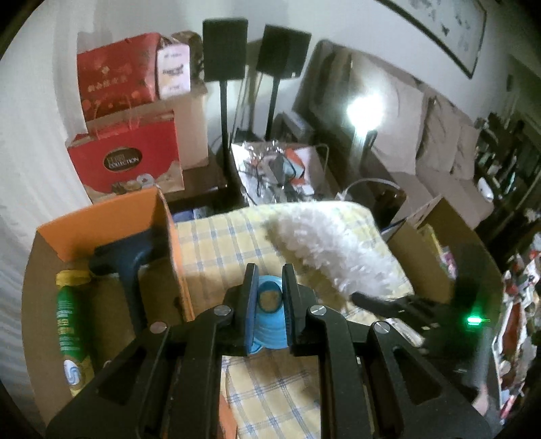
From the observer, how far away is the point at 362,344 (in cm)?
6.3

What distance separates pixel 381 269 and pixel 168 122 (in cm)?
53.0

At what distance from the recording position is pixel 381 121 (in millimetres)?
771

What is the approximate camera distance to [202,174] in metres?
0.67

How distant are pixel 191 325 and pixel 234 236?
0.832 ft

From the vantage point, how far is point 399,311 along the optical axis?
0.17 meters

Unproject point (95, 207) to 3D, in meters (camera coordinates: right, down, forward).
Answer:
(-0.223, -0.013, 0.200)

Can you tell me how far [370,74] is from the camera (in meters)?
0.69

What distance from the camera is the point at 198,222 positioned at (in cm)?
32.7

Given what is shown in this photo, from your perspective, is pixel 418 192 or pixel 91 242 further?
pixel 418 192

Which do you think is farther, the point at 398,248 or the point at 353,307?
the point at 398,248

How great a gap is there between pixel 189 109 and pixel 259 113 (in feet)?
1.84

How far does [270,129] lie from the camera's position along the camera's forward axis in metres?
0.95

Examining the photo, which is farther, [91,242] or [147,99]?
[147,99]

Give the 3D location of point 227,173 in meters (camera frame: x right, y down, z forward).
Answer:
(-0.140, -0.149, 0.689)

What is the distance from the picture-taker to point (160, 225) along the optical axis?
0.27 meters

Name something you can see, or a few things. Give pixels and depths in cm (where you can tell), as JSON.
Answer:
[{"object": "yellow checked cloth", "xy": [216, 243], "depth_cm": 30.9}, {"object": "orange box", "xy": [101, 233], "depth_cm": 22.7}, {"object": "blue rubber cup", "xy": [271, 321], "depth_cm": 12.5}, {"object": "green spray can", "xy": [71, 324]}]

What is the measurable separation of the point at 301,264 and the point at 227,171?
1.618 ft
